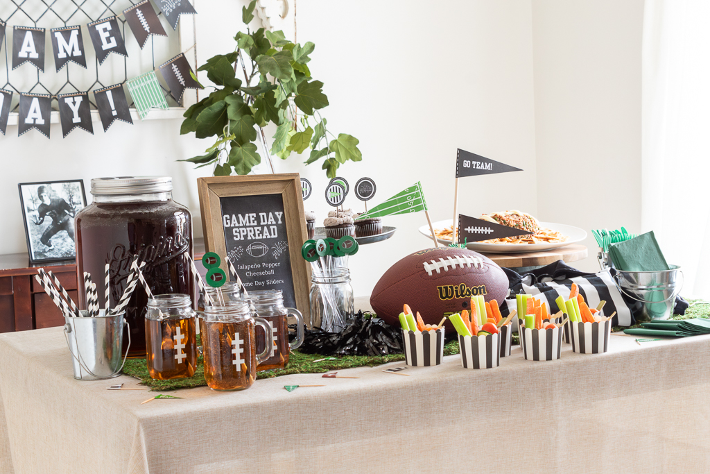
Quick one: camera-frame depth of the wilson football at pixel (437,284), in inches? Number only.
65.9

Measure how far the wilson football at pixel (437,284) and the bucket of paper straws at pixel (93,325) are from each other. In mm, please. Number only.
587

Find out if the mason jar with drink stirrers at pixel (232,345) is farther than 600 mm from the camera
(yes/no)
Yes.

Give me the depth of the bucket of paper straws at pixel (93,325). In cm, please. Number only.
147.9

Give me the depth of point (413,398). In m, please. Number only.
1.475

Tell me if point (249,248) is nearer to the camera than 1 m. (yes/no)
No.

